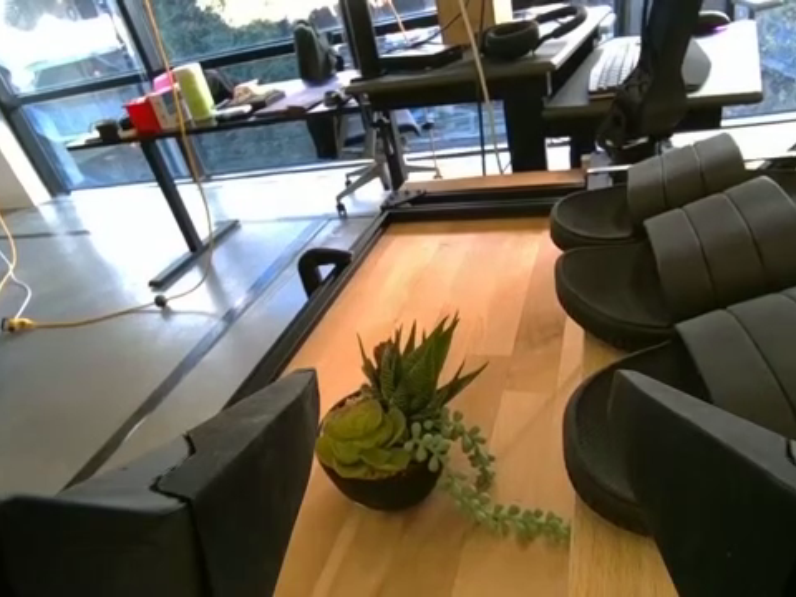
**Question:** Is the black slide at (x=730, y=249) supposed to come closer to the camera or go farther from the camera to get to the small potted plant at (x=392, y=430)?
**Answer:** Farther.

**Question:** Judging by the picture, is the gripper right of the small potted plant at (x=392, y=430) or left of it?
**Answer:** Right.

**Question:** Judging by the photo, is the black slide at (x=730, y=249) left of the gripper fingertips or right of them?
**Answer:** Right.

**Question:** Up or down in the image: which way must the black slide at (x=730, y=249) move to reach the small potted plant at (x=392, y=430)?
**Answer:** Down.

